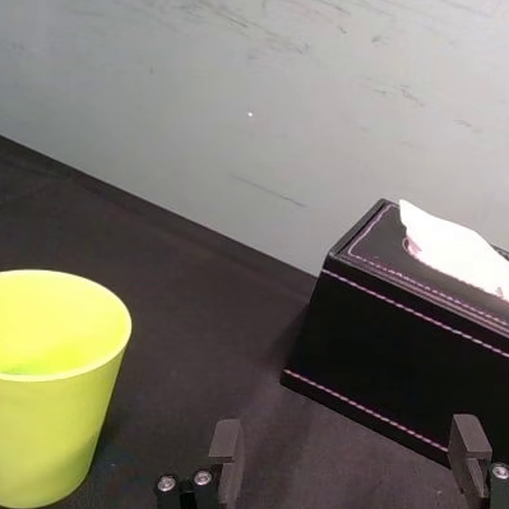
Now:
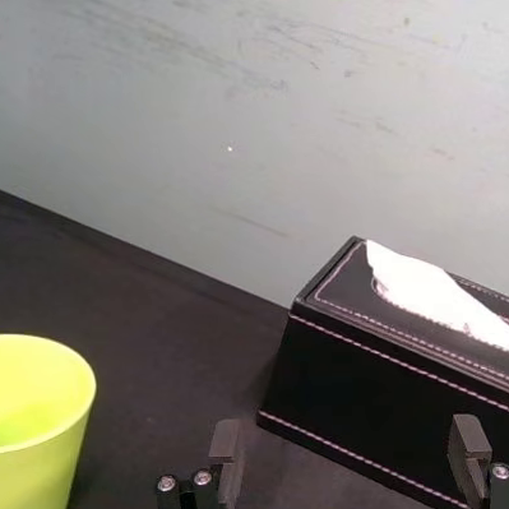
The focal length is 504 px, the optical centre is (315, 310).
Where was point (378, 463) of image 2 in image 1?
[403, 425]
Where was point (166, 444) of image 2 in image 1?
[190, 397]
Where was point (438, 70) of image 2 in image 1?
[469, 37]
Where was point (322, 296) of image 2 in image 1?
[355, 252]
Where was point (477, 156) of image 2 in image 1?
[504, 128]
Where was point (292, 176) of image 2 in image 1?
[313, 144]
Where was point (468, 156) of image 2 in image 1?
[495, 128]
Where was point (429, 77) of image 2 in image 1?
[459, 44]
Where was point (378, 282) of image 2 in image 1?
[410, 242]
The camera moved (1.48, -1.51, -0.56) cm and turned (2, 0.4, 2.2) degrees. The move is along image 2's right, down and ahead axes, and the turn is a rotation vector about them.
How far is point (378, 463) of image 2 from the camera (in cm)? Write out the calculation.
Match in image 1: (403, 425)
Lens distortion: small
Corrected for the turn = (403, 425) rotated by (-2, -0.4, -2.2) degrees = (405, 440)
Disparity in x = 405 - 378 = 27 px
Pixels from centre = 405 - 315 = 90 px
Depth = (focal length * move right - pixels from centre * move ahead) / disparity = (504 * 1.48 - 90 * (-0.56)) / 27 = (745.92 - (-50.4)) / 27 = 796.32 / 27 = 29.5 cm
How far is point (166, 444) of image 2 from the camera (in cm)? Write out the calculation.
Match in image 1: (190, 397)
Lens distortion: small
Corrected for the turn = (190, 397) rotated by (-2, -0.4, -2.2) degrees = (189, 420)
Disparity in y = 420 - 444 = -24 px
Pixels from centre = 420 - 310 = 110 px
Depth = (focal length * move down - pixels from centre * move ahead) / disparity = (504 * (-1.51) - 110 * (-0.56)) / (-24) = (-761.04 - (-61.6)) / (-24) = -699.44 / (-24) = 29.1 cm
